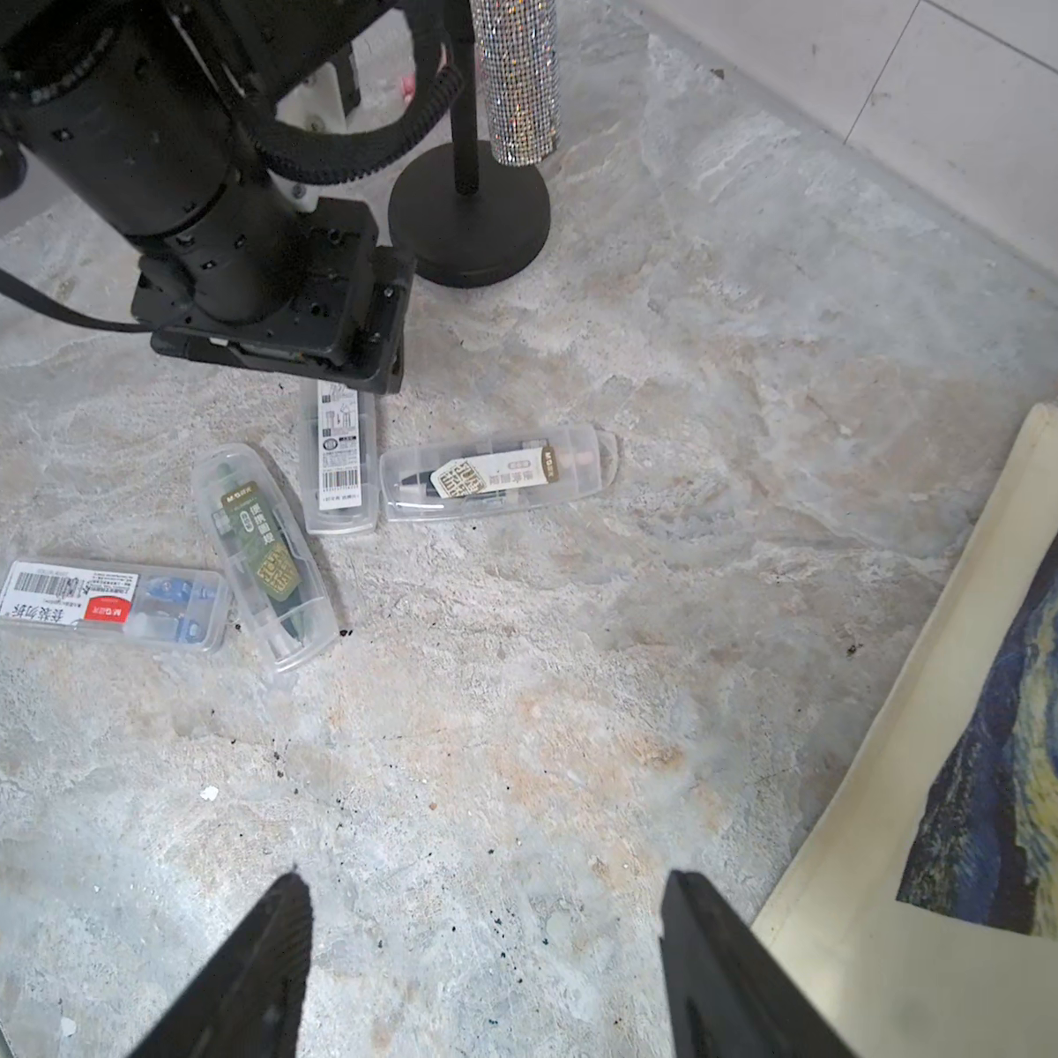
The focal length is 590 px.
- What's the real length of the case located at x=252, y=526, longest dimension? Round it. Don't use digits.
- fourteen centimetres
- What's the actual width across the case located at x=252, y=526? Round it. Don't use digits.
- five centimetres
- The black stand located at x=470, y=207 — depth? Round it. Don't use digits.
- forty-two centimetres
